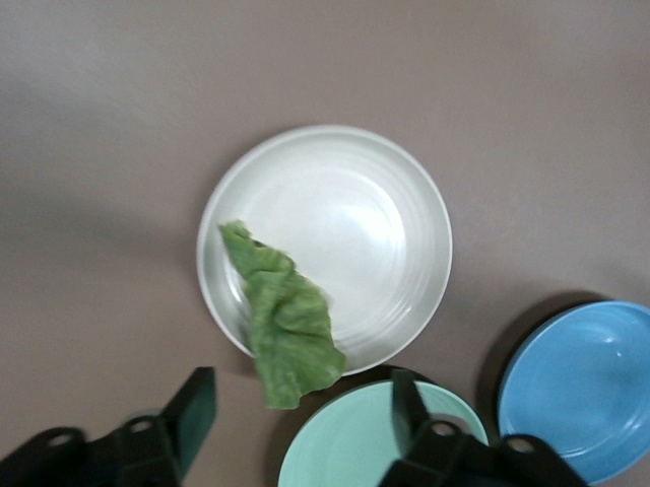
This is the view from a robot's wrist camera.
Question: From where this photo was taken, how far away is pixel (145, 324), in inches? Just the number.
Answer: 12.4

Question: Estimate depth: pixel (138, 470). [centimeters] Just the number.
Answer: 8.5

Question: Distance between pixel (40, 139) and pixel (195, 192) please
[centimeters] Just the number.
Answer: 11.1

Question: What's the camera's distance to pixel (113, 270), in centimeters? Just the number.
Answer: 30.2

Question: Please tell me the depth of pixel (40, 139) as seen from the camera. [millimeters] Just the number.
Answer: 276

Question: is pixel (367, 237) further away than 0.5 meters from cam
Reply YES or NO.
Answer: NO

